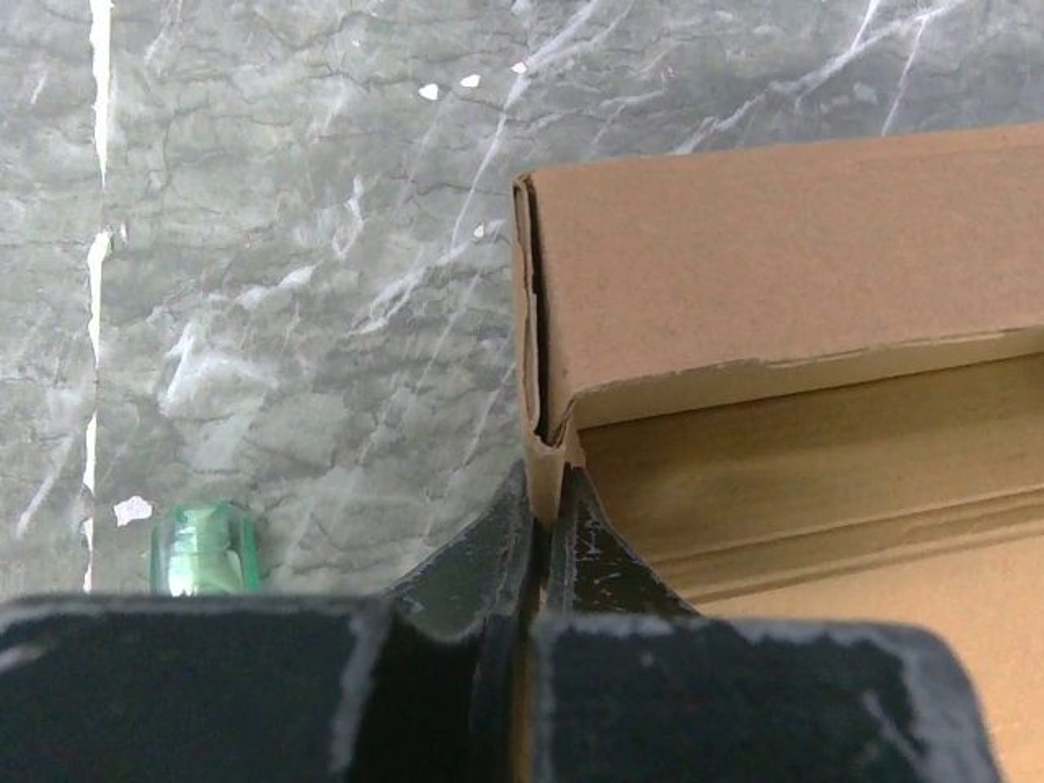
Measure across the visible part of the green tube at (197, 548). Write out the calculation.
Physical size: about 2.4 cm
Edges: (153, 550), (255, 547)
Size in pixels = sqrt((255 - 153)^2 + (550 - 547)^2) = 102 px
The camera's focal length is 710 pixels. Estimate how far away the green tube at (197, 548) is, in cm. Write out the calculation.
Distance = focal length * physical size / size in pixels = 710 * 2.4 / 102 = 16.7 cm
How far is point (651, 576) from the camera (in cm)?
8.8
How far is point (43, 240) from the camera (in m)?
0.15
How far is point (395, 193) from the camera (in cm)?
17.3
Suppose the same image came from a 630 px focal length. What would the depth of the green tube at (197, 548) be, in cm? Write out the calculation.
Distance = focal length * physical size / size in pixels = 630 * 2.4 / 102 = 14.8 cm
